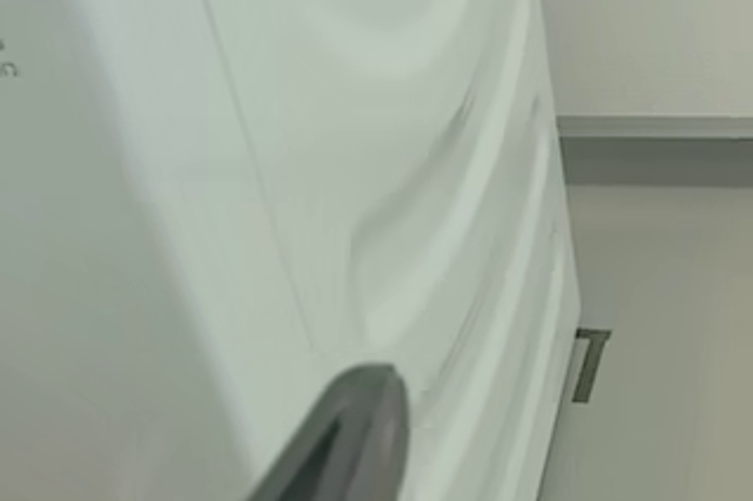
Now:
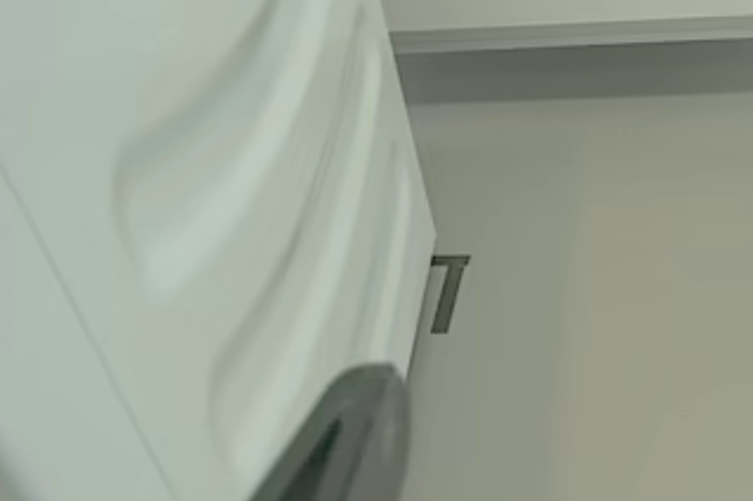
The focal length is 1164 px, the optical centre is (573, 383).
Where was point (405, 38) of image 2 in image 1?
[574, 124]
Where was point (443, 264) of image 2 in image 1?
[586, 337]
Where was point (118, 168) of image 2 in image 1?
[354, 238]
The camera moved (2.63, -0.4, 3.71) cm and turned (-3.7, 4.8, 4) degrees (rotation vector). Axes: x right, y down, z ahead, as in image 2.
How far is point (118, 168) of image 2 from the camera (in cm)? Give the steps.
Match in image 1: (354, 238)
Lens distortion: small
Corrected for the turn = (354, 238) rotated by (3.7, -4.8, -4) degrees = (236, 177)
Shift in x = 236 - 118 = 118 px
Pixels from centre = 236 - 573 = -337 px
Depth = (focal length * move right - pixels from centre * move ahead) / shift = (1164 * 2.63 - (-337) * 3.71) / 118 = (3061.32 - (-1250.27)) / 118 = 4311.59 / 118 = 36.5 cm
